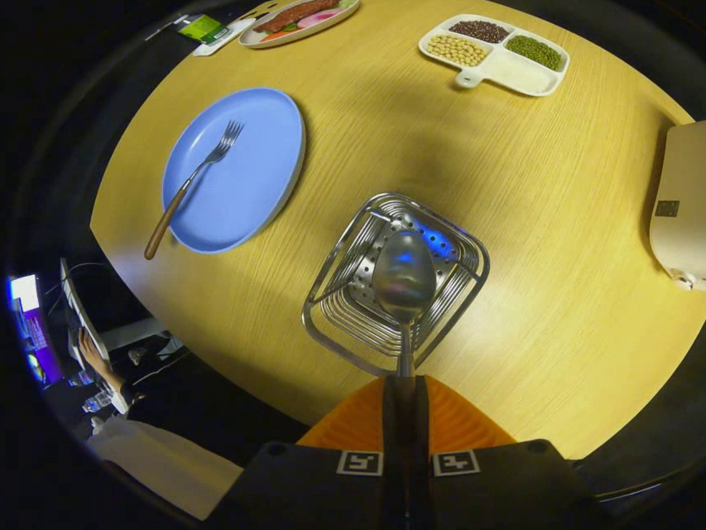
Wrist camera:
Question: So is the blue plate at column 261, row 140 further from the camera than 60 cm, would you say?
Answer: no

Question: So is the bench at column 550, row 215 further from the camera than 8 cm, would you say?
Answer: yes

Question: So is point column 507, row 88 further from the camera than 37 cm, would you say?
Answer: no

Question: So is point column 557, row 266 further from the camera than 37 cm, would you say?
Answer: no

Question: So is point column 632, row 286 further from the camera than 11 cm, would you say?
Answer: yes

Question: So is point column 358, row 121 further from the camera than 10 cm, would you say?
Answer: yes

